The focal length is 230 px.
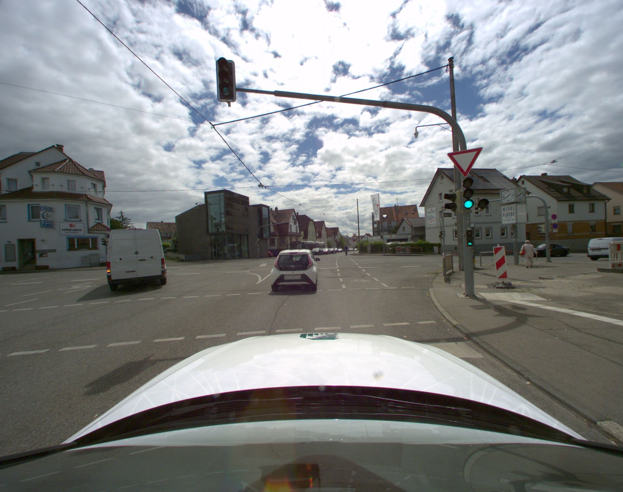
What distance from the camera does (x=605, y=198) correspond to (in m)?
34.4

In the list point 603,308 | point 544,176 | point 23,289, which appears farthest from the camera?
point 544,176

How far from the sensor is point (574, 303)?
5.10 metres

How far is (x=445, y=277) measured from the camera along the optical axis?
10.5 metres

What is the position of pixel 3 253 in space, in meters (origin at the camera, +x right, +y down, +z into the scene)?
(-32.21, 0.91, 24.03)

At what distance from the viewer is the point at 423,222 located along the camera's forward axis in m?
41.1

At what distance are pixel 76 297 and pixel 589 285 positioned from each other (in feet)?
56.1

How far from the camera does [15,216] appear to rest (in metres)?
24.1

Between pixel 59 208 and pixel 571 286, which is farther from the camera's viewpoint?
pixel 59 208

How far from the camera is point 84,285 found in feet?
39.2

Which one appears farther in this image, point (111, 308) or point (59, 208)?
point (59, 208)

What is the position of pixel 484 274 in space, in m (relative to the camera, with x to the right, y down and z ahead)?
(8.10, 1.40, 11.19)

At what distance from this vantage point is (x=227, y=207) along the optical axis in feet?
107

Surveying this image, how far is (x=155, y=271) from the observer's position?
9610mm

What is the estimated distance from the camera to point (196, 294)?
8276 mm

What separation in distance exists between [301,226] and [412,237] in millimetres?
31662

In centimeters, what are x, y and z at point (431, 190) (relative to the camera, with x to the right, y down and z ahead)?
(1908, -873, 3837)

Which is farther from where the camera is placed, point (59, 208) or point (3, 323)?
point (59, 208)

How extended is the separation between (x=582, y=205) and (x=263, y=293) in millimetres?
49186

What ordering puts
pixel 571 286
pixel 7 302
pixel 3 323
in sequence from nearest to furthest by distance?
pixel 3 323 → pixel 571 286 → pixel 7 302

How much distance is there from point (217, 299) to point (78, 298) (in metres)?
5.98

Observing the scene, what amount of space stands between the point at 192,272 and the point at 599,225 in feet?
178

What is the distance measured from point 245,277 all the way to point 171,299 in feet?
17.0
